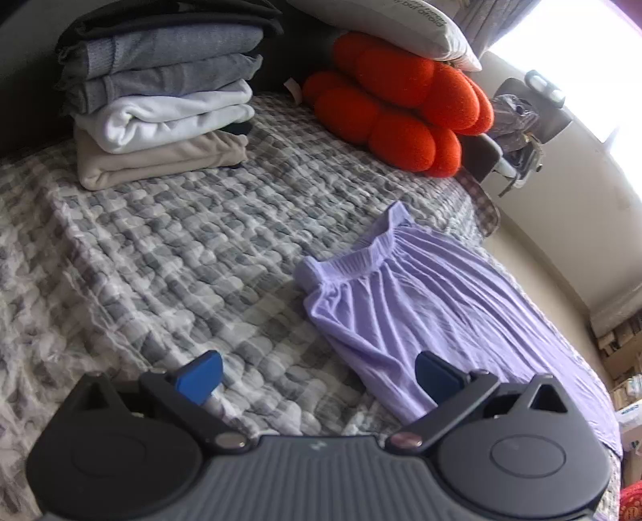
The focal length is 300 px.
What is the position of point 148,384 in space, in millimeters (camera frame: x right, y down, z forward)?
(-55, 34, 83)

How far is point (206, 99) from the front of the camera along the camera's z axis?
9.53 inches

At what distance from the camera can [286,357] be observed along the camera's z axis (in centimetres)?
19.9

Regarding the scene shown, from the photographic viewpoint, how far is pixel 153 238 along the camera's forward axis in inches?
8.59

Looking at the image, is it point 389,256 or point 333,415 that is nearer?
point 333,415

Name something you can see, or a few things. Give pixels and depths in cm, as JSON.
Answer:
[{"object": "orange cushion", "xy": [401, 108], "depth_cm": 46.8}]

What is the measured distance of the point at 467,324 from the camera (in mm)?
271

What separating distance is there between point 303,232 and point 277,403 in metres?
0.174

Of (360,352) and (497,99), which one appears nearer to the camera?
(360,352)

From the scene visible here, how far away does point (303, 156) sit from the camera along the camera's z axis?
37.9 cm

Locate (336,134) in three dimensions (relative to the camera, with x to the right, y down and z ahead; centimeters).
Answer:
(3.4, -26.3, 48.7)

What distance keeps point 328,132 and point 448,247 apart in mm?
297

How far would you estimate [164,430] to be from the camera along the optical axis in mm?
60

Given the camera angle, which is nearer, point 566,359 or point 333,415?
point 333,415

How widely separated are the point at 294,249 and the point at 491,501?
253mm

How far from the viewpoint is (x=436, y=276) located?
30.3 cm

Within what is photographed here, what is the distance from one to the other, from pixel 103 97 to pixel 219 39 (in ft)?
0.385

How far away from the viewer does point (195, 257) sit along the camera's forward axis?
0.734 ft
